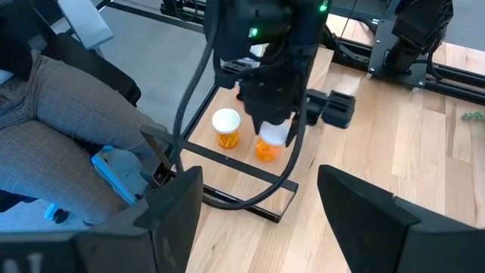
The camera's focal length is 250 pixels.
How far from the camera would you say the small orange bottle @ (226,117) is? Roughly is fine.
0.39 meters

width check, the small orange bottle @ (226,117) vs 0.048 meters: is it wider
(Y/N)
N

